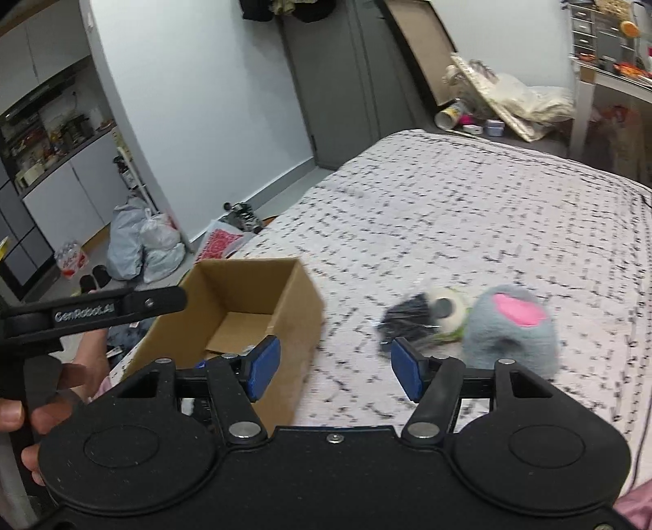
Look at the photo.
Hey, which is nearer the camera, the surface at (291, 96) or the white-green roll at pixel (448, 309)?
the white-green roll at pixel (448, 309)
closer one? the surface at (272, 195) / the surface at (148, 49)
the surface at (148, 49)
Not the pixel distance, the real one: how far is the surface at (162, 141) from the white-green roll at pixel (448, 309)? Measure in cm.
about 130.3 cm
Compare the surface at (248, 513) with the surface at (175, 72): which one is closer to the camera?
the surface at (248, 513)
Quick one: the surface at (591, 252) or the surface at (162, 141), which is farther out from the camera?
the surface at (162, 141)
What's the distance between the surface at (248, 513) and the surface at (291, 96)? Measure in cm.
about 177.7 cm
